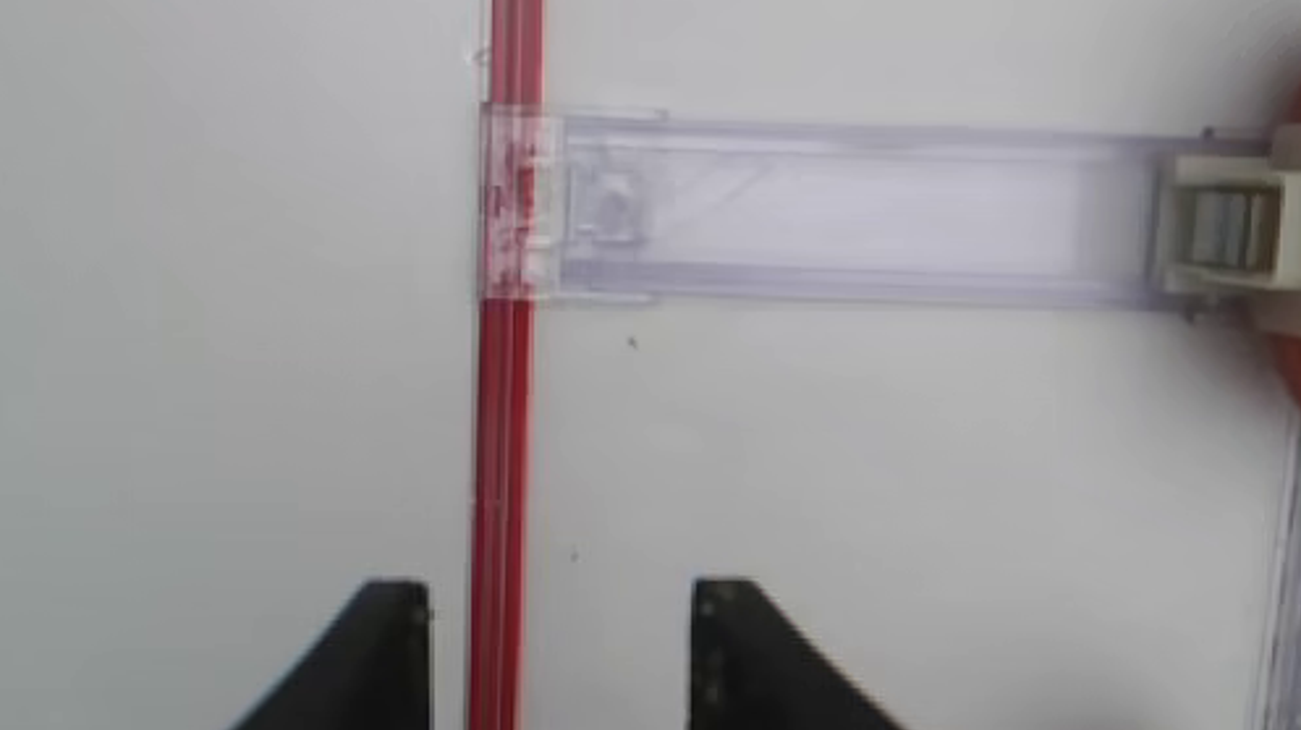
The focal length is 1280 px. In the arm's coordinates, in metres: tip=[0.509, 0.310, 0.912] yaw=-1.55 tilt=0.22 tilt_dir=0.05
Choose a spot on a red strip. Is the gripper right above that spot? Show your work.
Red strip: at (503, 333)
Going straight down, the gripper lands at: (555, 405)
Offset right in the picture ≈ -0.011 m
Offset up in the picture ≈ 0.015 m
Picture right, in the arm's axes = (cos(yaw), sin(yaw)) = (cos(-1.55), sin(-1.55)) = (0.021, -1.000)
Picture up, in the arm's axes = (-sin(yaw), cos(yaw)) = (1.000, 0.021)
Move = offset right × picture right + offset up × picture up = -0.011 × (0.021, -1.000) + 0.015 × (1.000, 0.021) = (0.015, 0.011) m
Target = tip + move = (0.509, 0.310) + (0.015, 0.011) = (0.524, 0.321) m
Length of the move = √(0.015² + 0.011²) = 0.019 m
Lined up (within 0.02 m)? 0.019 < 0.02, so yes
